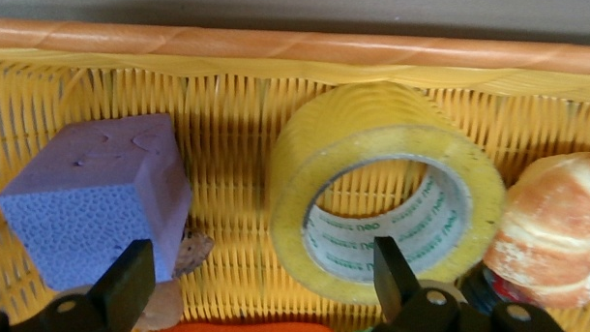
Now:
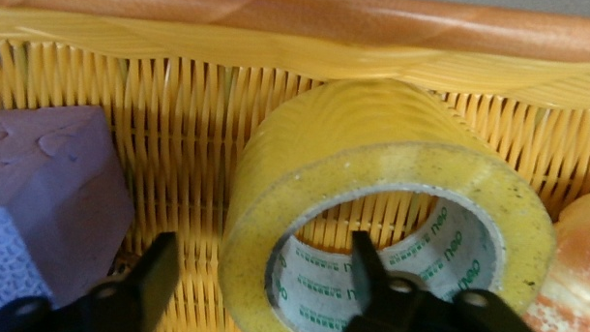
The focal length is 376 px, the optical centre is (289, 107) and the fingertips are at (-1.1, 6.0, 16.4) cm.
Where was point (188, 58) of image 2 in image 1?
[232, 74]
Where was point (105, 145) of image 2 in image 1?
[173, 143]
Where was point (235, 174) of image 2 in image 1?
[270, 159]
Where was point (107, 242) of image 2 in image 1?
[180, 215]
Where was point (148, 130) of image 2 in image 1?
[202, 129]
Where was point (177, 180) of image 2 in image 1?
[224, 168]
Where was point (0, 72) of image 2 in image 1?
[92, 92]
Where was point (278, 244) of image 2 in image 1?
[311, 203]
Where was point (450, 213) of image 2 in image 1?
[435, 179]
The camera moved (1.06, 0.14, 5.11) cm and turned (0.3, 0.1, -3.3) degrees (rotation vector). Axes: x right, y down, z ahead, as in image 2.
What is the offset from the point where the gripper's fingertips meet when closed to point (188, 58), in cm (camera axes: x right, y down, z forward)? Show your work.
Same point in image 1: (232, 74)
Lens distortion: small
Corrected for the turn = (232, 74) rotated by (-0.3, -0.1, 3.3) degrees = (233, 73)
Disparity in x = 233 - 188 = 45 px
Pixels from centre = 233 - 289 = -56 px
Depth = (focal length × move right - pixels from centre × move ahead) / disparity = (376 × 1.06 - (-56) × 5.11) / 45 = (398.56 - (-286.16)) / 45 = 684.72 / 45 = 15.2 cm
Right of the camera = (x - centre x) × depth / focal length = (188 - 289) × 15.2 / 376 = -4.1 cm
Down from the camera = (y - centre y) × depth / focal length = (58 - 107) × 15.2 / 376 = -2.0 cm
From the fingertips = (right, down, depth) - fingertips = (-4.1, -2.0, 15.2) - (-1.1, 6.0, 16.4) = (-3.0, -8.0, -1.2) cm
Between the fingers? no
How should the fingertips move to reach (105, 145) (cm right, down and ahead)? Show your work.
Same point in image 1: (173, 143)
Lens distortion: small
Corrected for the turn = (173, 143) rotated by (-0.3, -0.1, 3.3) degrees = (170, 138)
Disparity in x = 170 - 105 = 65 px
Pixels from centre = 170 - 289 = -119 px
Depth = (focal length × move right - pixels from centre × move ahead) / disparity = (376 × 1.06 - (-119) × 5.11) / 65 = (398.56 - (-608.09)) / 65 = 1006.65 / 65 = 15.5 cm
Right of the camera = (x - centre x) × depth / focal length = (105 - 289) × 15.5 / 376 = -7.6 cm
Down from the camera = (y - centre y) × depth / focal length = (145 - 107) × 15.5 / 376 = 1.6 cm
From the fingertips = (right, down, depth) - fingertips = (-7.6, 1.6, 15.5) - (-1.1, 6.0, 16.4) = (-6.5, -4.4, -0.9) cm
Between the fingers? no
